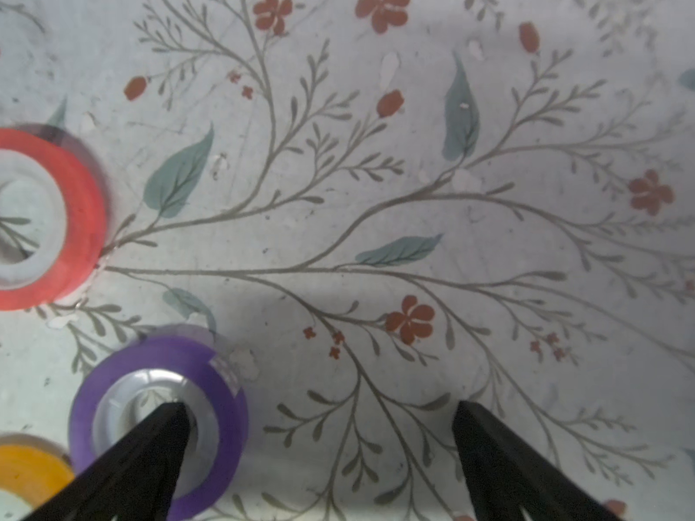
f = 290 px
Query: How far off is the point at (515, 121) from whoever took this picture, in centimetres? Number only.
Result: 10.2
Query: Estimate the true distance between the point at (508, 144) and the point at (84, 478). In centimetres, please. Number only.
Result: 14.5
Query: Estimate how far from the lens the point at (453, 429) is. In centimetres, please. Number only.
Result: 10.5
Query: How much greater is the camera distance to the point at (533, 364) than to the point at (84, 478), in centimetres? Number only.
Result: 4.7
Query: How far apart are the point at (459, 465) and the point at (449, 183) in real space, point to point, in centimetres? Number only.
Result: 9.0
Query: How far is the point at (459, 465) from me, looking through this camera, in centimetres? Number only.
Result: 10.6
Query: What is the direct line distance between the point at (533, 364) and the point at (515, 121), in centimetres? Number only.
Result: 7.7
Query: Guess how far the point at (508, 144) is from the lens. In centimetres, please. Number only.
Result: 10.3
